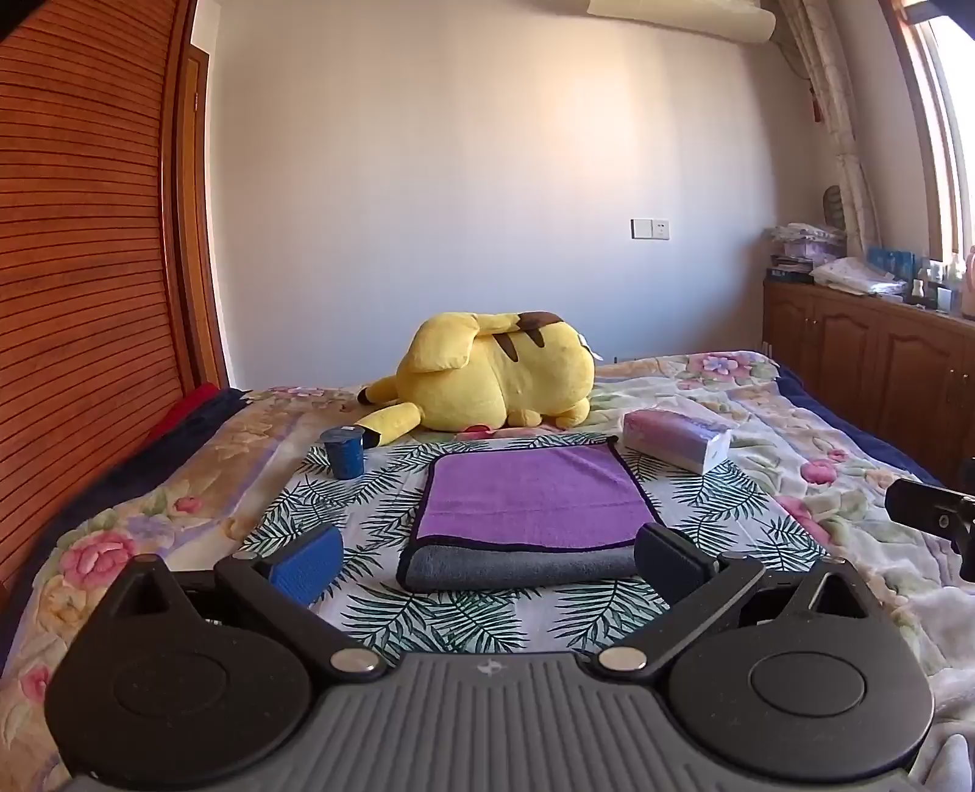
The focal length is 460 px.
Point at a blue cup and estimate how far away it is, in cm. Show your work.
Location: (343, 451)
Edge pixels: (342, 427), (342, 480)
Apparent span = 480 - 427 = 53 px
Real span ≈ 7.9 cm
Distance = focal length × real span / apparent span = 460 × 7.9 / 53 = 68.6 cm
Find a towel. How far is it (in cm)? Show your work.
Location: (530, 499)
Edge pixels: (411, 528), (652, 505)
Apparent span = √((652 - 411)² + (528 - 505)²) = 242 px
Real span ≈ 29.2 cm
Distance = focal length × real span / apparent span = 460 × 29.2 / 242 = 55.5 cm
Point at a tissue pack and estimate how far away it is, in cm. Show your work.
Location: (677, 439)
Edge pixels: (670, 464), (679, 413)
Apparent span = √((679 - 670)² + (464 - 413)²) = 52 px
Real span ≈ 7.7 cm
Distance = focal length × real span / apparent span = 460 × 7.7 / 52 = 68.1 cm
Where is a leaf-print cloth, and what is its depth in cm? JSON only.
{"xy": [304, 512], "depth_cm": 56.0}
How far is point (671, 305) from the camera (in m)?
1.817
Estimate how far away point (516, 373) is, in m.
0.850
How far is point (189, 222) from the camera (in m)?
1.458
